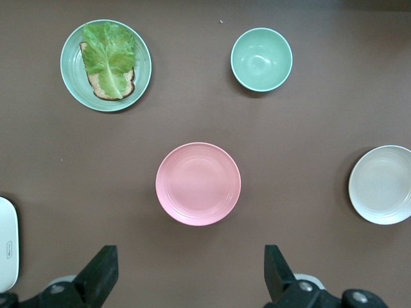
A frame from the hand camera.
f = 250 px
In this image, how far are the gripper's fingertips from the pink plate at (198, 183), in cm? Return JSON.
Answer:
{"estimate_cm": 43.7}
